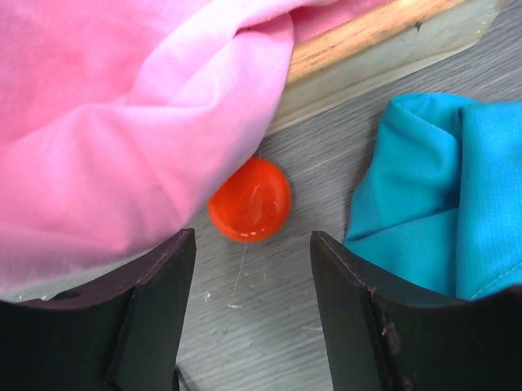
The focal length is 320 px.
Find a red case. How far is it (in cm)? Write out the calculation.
Position in the image: (249, 199)
Edges: (223, 234), (284, 174)
Span in pixels = √((284 - 223)² + (234 - 174)²) = 86 px
Real span ≈ 4.8 cm
Depth = focal length × real span / span in pixels = 320 × 4.8 / 86 = 17.9 cm
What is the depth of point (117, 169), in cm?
12.3
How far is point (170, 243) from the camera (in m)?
0.12
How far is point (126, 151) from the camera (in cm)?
12.6
